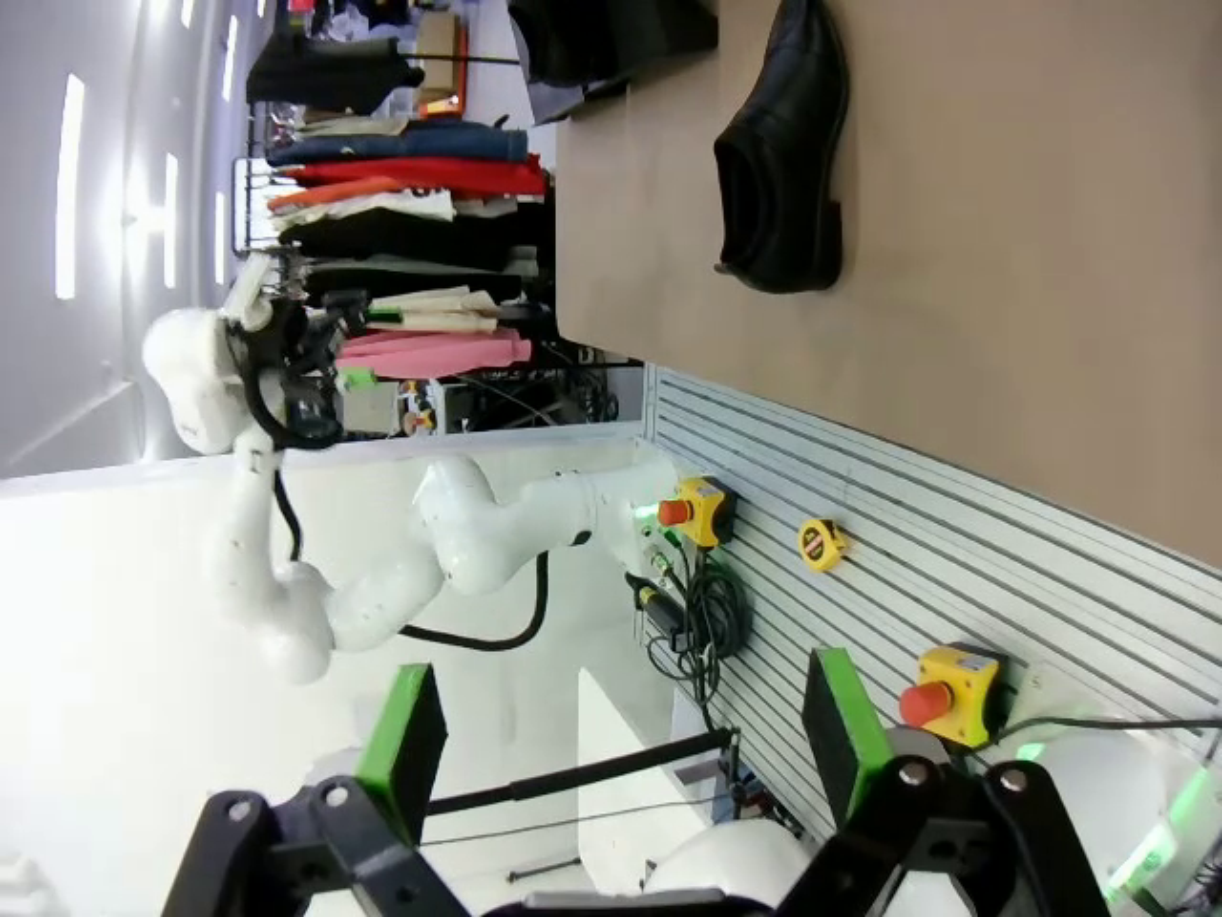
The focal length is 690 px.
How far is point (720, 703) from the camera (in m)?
1.074
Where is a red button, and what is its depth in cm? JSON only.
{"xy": [957, 688], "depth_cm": 55.2}
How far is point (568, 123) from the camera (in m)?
1.032
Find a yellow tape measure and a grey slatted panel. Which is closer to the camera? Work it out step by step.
Yellow tape measure: pixel (821, 543), depth: about 78.6 cm
Grey slatted panel: pixel (1068, 612), depth: about 49.7 cm
Depths: 49.7 < 78.6
Answer: grey slatted panel
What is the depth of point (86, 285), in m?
3.521
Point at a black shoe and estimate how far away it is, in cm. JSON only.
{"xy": [781, 153], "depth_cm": 47.8}
